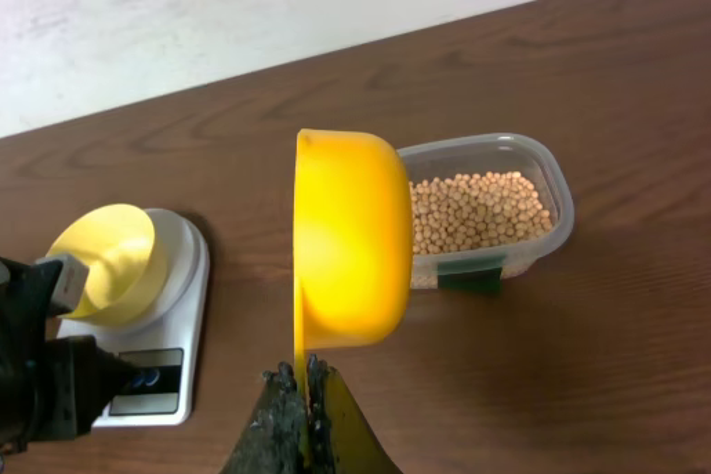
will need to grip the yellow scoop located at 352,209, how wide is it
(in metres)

roughly 0.026 m

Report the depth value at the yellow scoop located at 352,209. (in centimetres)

roughly 9.9 cm

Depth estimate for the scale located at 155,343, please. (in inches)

roughly 15.9 in

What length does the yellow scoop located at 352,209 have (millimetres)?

roughly 53 mm

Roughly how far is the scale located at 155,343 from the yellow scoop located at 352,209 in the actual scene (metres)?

roughly 0.346 m

